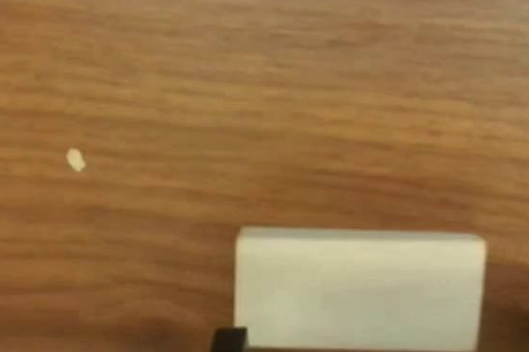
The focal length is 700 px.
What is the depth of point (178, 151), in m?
0.18
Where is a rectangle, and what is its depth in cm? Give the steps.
Position in the image: (338, 289)
Opposite edges: (236, 286), (482, 293)
Size in pixels = √((482 − 236)² + (293 − 286)²) = 246 px
Physical size ≈ 5.7 cm
Distance = focal length × physical size / size in pixels = 700 × 5.7 / 246 = 16.2 cm
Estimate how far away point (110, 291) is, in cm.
18.9
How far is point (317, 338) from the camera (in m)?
0.17
